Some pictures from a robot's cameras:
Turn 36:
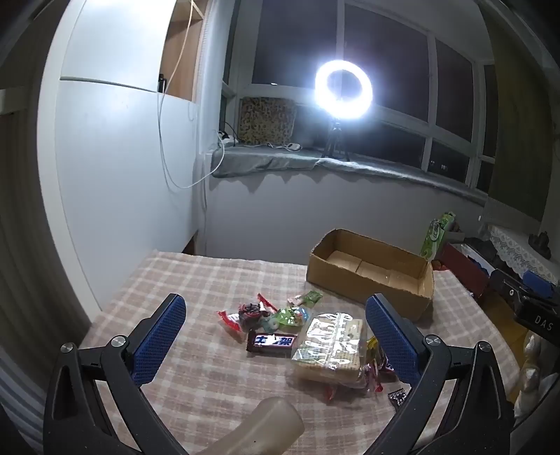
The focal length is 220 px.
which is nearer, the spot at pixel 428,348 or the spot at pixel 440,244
spot at pixel 428,348
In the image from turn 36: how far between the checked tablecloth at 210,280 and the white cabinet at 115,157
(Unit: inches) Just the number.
12.1
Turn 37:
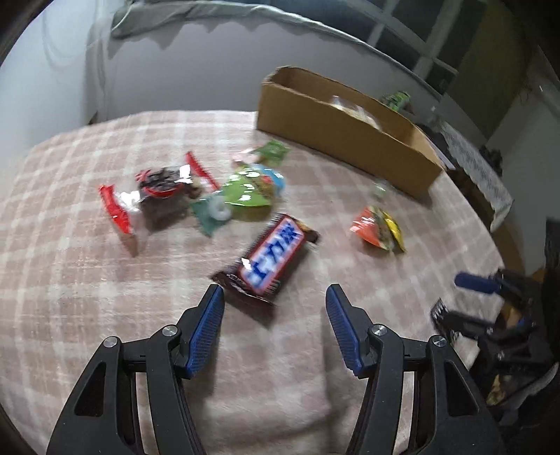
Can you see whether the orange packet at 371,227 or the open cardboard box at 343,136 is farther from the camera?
open cardboard box
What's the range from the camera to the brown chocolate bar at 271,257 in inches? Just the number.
5.1
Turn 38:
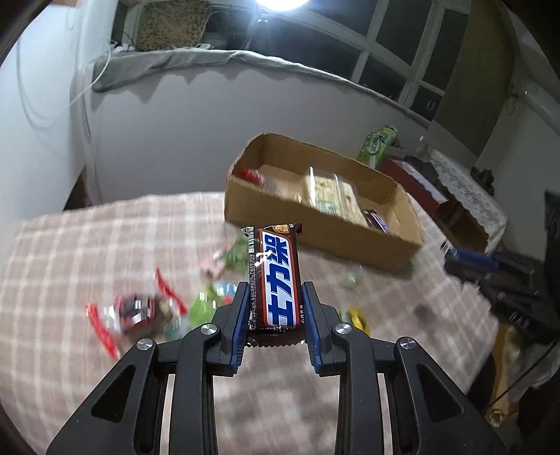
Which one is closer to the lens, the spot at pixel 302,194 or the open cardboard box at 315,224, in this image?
open cardboard box at 315,224
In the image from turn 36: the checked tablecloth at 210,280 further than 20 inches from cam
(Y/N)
N
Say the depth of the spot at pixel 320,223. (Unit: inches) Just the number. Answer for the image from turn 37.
7.1
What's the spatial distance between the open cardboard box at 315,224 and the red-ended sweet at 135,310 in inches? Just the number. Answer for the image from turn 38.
7.6
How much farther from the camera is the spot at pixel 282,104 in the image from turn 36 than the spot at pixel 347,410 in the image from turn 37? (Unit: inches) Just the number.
45.8
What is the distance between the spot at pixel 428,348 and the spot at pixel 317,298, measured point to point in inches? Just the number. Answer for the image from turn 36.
13.2
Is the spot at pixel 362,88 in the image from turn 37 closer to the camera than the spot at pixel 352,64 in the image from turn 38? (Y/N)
Y
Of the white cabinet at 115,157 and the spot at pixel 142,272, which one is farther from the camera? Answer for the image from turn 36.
spot at pixel 142,272
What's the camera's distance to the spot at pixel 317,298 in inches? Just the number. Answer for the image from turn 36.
15.1
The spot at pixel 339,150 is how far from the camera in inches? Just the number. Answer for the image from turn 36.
36.9
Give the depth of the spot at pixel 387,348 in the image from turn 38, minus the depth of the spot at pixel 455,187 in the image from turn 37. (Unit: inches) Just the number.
-11.5
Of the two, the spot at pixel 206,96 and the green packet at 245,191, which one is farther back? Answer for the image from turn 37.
spot at pixel 206,96
